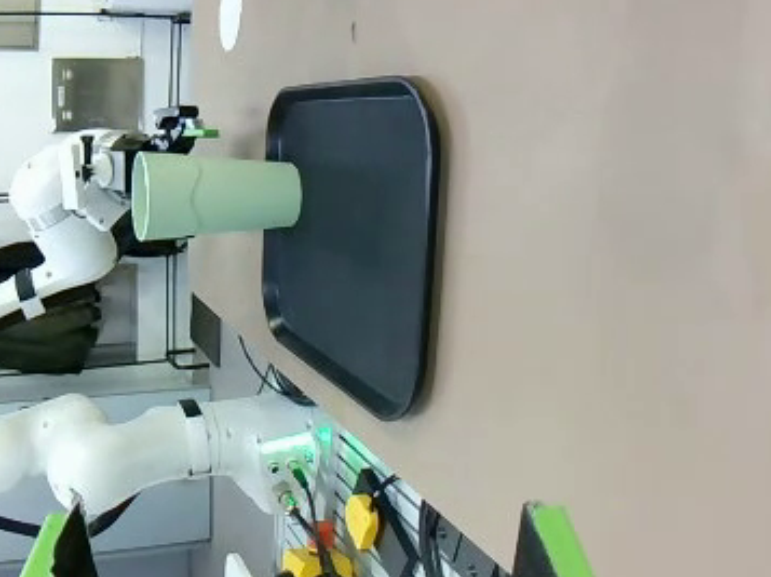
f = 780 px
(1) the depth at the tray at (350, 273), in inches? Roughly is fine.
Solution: Maybe 27 inches.
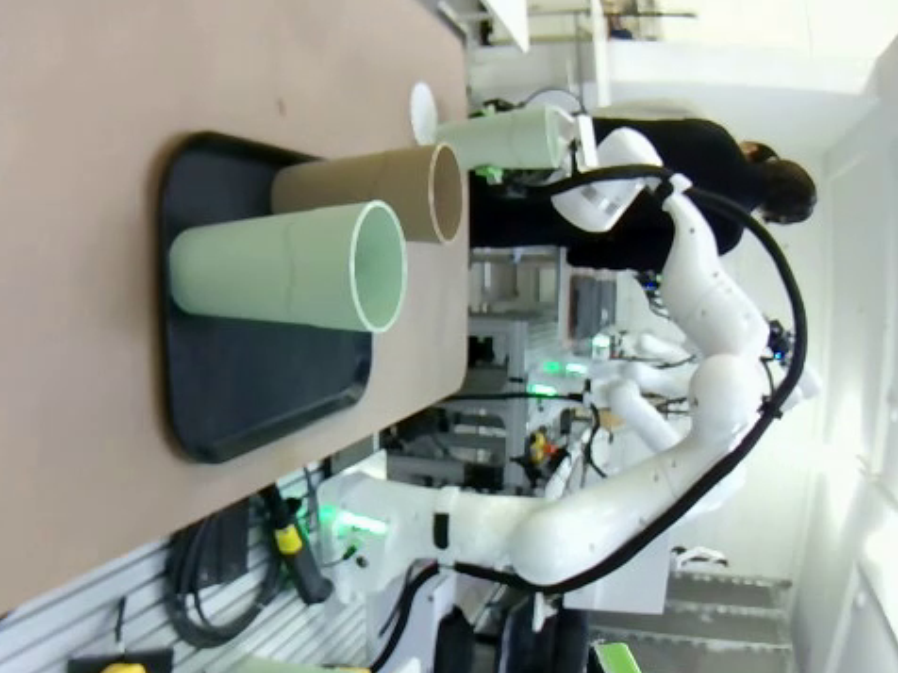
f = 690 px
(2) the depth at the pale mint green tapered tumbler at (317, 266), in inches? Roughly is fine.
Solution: Maybe 16 inches.
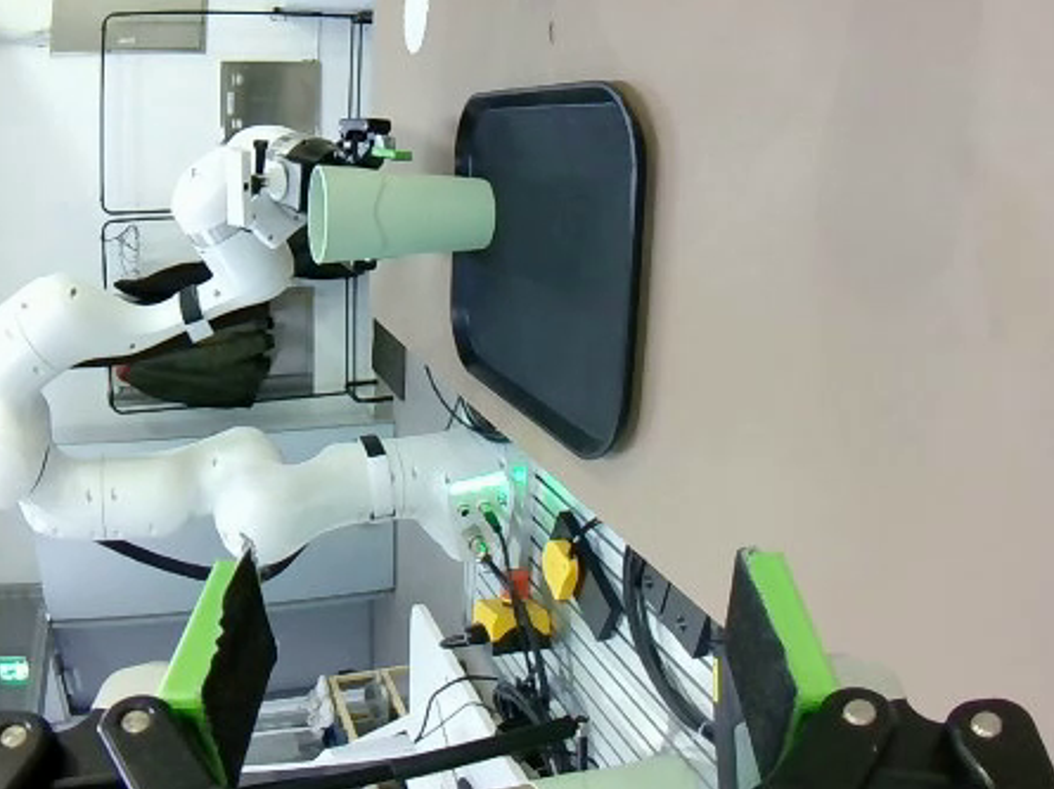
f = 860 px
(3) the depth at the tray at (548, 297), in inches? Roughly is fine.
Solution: Maybe 27 inches.
